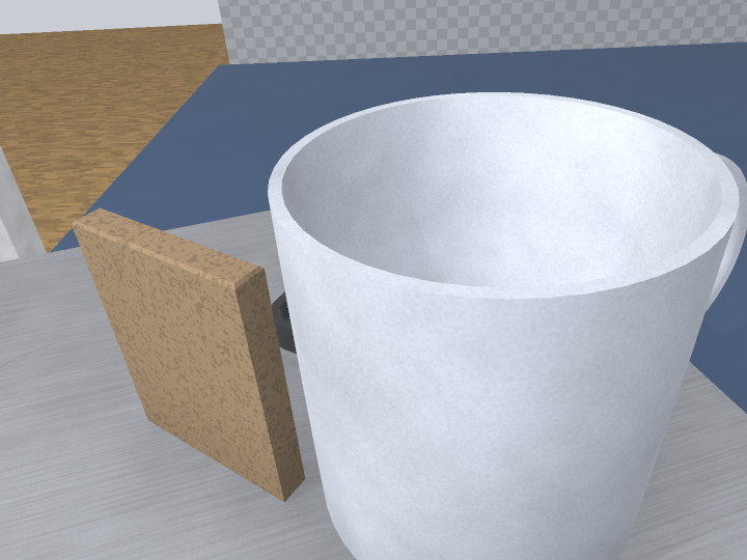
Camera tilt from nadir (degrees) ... 55
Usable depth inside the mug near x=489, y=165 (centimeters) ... 9.5
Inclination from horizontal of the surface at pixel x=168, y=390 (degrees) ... 90
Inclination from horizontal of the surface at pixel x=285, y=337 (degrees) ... 90
